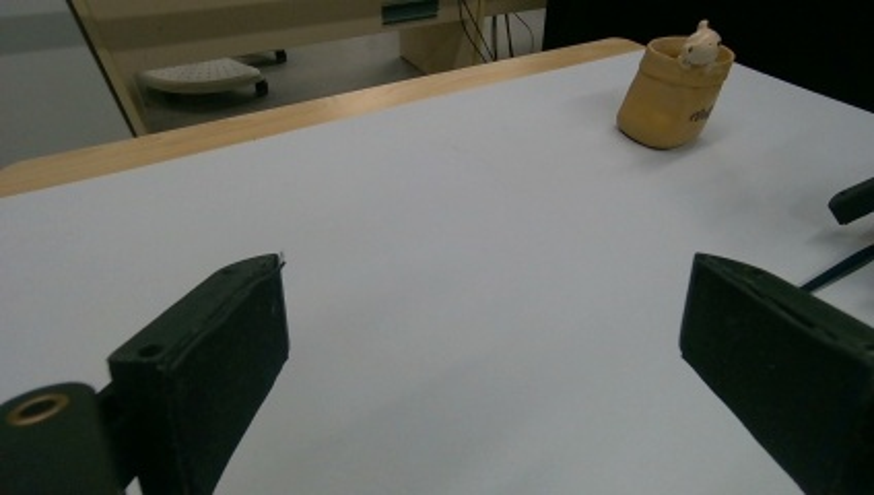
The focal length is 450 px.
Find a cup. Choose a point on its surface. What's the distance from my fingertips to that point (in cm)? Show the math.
Where the fingertips would meet: pixel (478, 272), depth ≈ 11.2 cm
Cup: pixel (677, 95), depth ≈ 37.6 cm
Forward = object depth − fingertip depth = 37.6 − 11.2 = 26.4 cm
Right of the fingertips ≈ 19.4 cm
Down from the fingertips ≈ -13.4 cm
Total distance = √(forward² + right² + down²) = √(26.4² + 19.4² + (-13.4)²) = 35.4 cm
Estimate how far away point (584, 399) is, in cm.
22.4
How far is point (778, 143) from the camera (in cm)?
42.6
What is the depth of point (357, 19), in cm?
141.5
